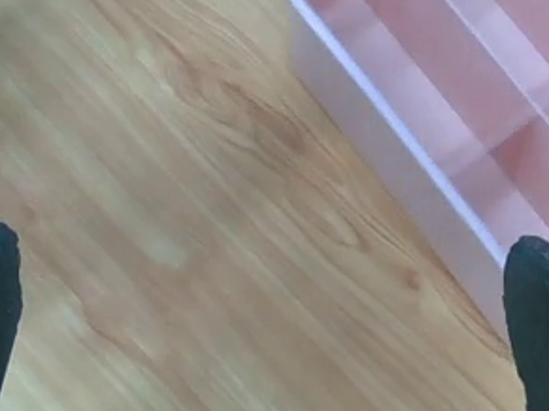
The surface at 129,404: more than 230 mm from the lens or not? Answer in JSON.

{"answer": true}

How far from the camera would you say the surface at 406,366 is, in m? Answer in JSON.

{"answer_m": 0.381}

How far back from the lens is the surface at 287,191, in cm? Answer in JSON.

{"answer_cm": 39.5}

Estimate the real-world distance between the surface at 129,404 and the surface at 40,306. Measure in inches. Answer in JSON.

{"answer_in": 2.4}

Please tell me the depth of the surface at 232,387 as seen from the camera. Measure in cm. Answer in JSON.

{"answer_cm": 37.2}

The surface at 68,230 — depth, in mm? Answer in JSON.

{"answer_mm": 382}

